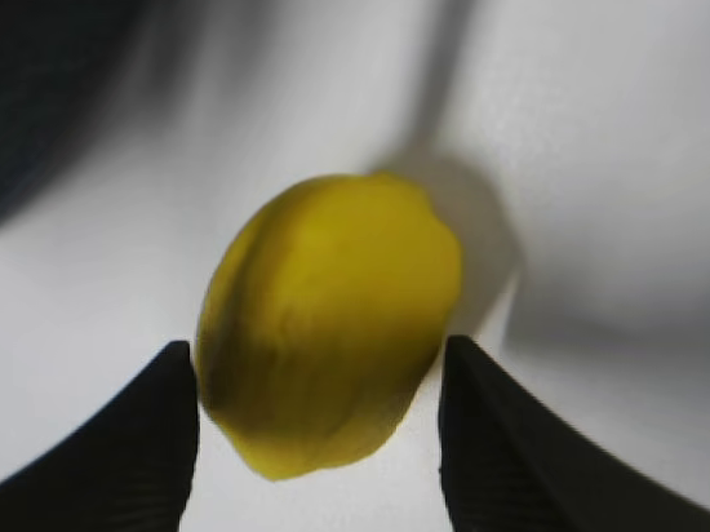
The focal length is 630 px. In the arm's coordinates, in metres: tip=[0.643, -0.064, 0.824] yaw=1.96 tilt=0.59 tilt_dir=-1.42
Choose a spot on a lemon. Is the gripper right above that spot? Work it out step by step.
Lemon: pixel (331, 319)
Going straight down, the gripper lands at: (402, 311)
Error right in the image ~ 0.008 m (as if seen from straight overhead; perspective puts the point's pixel left of the landing spot)
Error up in the image ~ 0.017 m
Image right, in the arm's axes = (cos(yaw), sin(yaw)) = (cos(1.96), sin(1.96)) = (-0.379, 0.925)
Image up, in the arm's axes = (-sin(yaw), cos(yaw)) = (-0.925, -0.379)
Move = error right * image right + error up * image up = 0.008 * (-0.379, 0.925) + 0.017 * (-0.925, -0.379) = (-0.019, 0.001) m
Target = tip + move = (0.643, -0.064) + (-0.019, 0.001) = (0.624, -0.063) m
Distance to move = sqrt((-0.019)**2 + 0.001**2) = 0.019 m
Lined up (within 0.02 m)? 0.019 < 0.02, so yes
